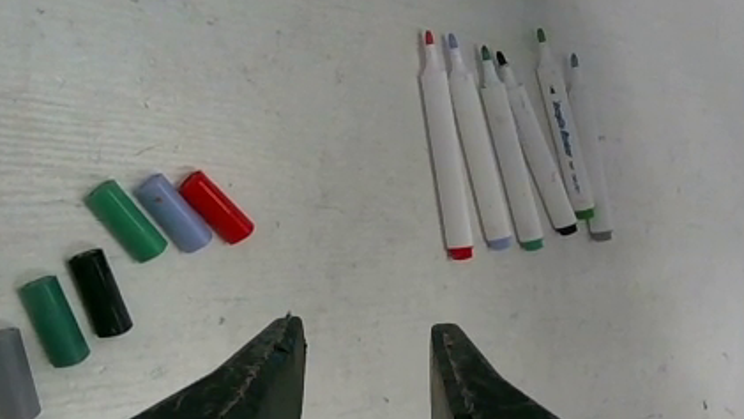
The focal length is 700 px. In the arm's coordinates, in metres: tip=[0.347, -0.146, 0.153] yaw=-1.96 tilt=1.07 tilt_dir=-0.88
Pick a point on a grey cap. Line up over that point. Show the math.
Grey cap: at (4, 359)
Spot straight below the gripper: (134, 304)
Offset right in the picture ~ -0.044 m
Offset up in the picture ~ -0.016 m
Picture right, in the arm's axes = (cos(yaw), sin(yaw)) = (cos(-1.96), sin(-1.96)) = (-0.379, -0.925)
Picture up, in the arm's axes = (-sin(yaw), cos(yaw)) = (0.925, -0.379)
Move = offset right * picture right + offset up * picture up = -0.044 * (-0.379, -0.925) + (-0.016) * (0.925, -0.379) = (0.002, 0.047) m
New position = tip + move = (0.347, -0.146) + (0.002, 0.047) = (0.349, -0.099) m
Distance to move = sqrt(0.002**2 + 0.047**2) = 0.047 m
Already lined up (within 0.02 m)? 0.047 >= 0.02, so no
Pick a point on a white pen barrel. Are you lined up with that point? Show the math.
White pen barrel: at (467, 103)
Spot straight below the gripper: (134, 304)
Offset right in the picture ~ 0.159 m
Offset up in the picture ~ 0.093 m
Picture right, in the arm's axes = (cos(yaw), sin(yaw)) = (cos(-1.96), sin(-1.96)) = (-0.379, -0.925)
Picture up, in the arm's axes = (-sin(yaw), cos(yaw)) = (0.925, -0.379)
Move = offset right * picture right + offset up * picture up = 0.159 * (-0.379, -0.925) + 0.093 * (0.925, -0.379) = (0.026, -0.182) m
New position = tip + move = (0.347, -0.146) + (0.026, -0.182) = (0.373, -0.328) m
Distance to move = sqrt(0.026**2 + (-0.182)**2) = 0.184 m
Lined up (within 0.02 m)? 0.184 >= 0.02, so no
